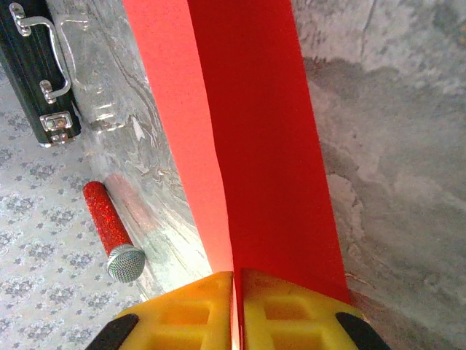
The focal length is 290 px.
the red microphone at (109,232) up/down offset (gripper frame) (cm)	19.1 down
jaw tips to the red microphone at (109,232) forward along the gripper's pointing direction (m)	0.284
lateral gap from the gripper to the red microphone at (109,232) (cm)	19.0 to the left
